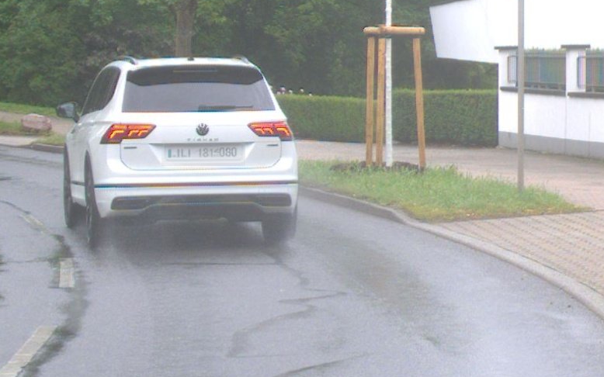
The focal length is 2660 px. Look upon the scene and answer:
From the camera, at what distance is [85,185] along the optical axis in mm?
22040

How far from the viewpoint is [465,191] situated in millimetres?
25951

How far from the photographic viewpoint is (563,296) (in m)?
17.1

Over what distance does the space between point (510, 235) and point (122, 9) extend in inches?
2236

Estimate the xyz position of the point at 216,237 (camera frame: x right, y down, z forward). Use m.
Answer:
(-0.73, 0.41, 22.57)

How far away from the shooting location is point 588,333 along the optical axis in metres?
14.9

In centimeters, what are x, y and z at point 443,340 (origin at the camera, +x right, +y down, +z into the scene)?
(78, 83, 1461)

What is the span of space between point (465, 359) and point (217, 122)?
335 inches

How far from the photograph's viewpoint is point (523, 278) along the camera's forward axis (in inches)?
731

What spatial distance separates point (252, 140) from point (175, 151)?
65 centimetres

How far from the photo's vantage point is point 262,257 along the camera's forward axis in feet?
72.3

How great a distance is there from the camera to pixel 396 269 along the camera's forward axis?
19379mm

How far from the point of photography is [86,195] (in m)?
22.0

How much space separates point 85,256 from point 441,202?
4.85 metres

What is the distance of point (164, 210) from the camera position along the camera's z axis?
72.8 feet

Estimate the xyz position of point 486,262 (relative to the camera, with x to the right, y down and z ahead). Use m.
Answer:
(1.37, 0.55, 19.79)
